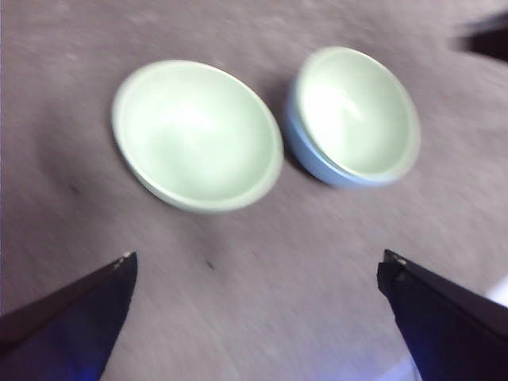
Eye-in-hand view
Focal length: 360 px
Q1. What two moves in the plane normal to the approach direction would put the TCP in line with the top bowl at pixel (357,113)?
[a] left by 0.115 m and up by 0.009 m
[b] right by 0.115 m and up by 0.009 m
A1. b

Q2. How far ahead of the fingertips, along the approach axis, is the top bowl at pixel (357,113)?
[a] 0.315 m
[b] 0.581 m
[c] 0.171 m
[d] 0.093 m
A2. a

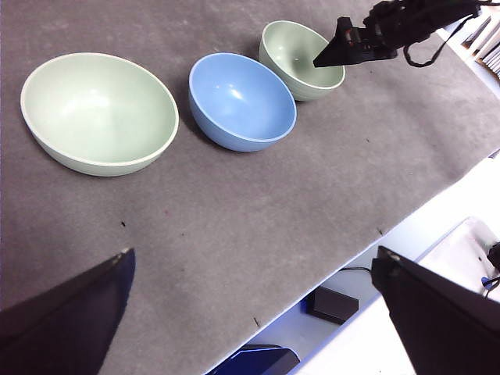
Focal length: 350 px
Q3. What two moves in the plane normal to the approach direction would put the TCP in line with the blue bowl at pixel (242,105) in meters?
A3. Left by 0.018 m and up by 0.009 m

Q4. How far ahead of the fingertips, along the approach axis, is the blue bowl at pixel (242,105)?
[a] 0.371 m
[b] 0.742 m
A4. a

